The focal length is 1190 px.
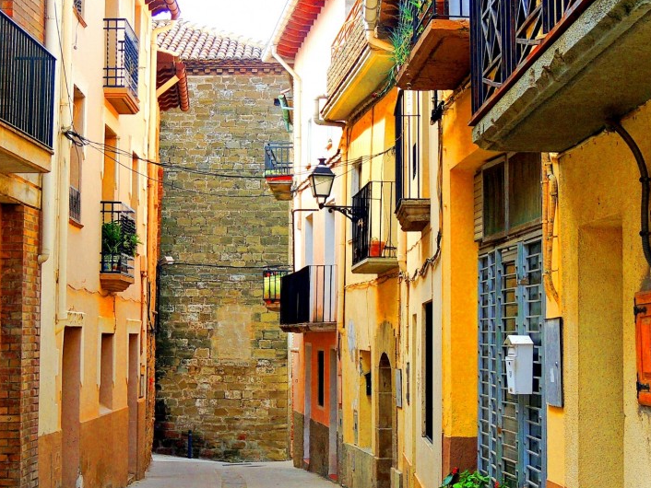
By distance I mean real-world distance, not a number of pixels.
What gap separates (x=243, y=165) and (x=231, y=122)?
1258mm

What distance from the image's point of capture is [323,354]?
2496 cm

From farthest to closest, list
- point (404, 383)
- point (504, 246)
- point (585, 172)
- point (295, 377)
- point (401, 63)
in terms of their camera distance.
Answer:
point (295, 377) → point (404, 383) → point (401, 63) → point (504, 246) → point (585, 172)

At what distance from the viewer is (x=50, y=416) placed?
543 inches

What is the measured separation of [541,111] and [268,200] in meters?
26.4

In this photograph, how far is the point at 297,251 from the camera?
29032 mm

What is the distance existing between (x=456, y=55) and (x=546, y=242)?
2171mm

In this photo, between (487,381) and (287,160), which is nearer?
(487,381)

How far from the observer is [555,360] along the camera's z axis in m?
7.20

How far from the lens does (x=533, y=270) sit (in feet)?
27.4

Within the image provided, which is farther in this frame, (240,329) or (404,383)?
(240,329)

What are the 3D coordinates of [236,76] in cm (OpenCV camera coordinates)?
(-245, -461, 3257)

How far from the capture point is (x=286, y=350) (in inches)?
1239

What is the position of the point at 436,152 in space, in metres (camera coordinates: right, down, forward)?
(1.07, -0.88, 11.43)

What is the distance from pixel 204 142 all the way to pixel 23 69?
20871mm

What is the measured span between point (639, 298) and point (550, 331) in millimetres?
1664

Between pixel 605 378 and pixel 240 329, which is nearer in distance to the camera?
pixel 605 378

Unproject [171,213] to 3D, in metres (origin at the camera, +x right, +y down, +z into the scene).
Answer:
(-4.17, -0.83, 31.95)

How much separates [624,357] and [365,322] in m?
12.8

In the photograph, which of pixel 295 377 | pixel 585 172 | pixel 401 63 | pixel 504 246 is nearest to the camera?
pixel 585 172

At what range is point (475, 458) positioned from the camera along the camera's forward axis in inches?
413

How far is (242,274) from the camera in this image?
104 ft

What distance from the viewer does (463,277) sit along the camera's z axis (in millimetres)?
10430
